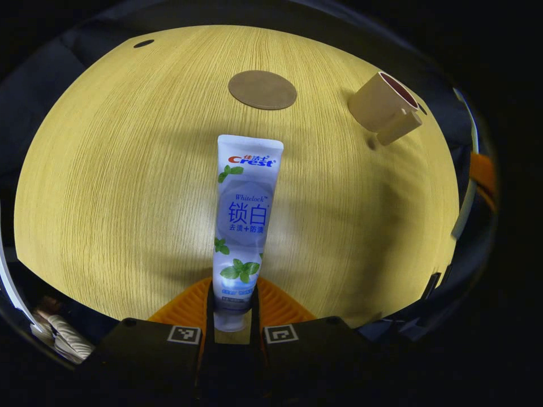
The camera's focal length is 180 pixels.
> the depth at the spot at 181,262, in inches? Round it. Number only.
6
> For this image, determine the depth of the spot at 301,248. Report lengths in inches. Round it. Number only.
7
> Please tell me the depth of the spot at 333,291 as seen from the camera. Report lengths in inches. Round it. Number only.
7
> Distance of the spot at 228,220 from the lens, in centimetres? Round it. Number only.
9
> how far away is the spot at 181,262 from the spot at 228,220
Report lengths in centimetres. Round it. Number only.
10
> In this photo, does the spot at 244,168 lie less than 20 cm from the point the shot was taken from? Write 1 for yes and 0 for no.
1
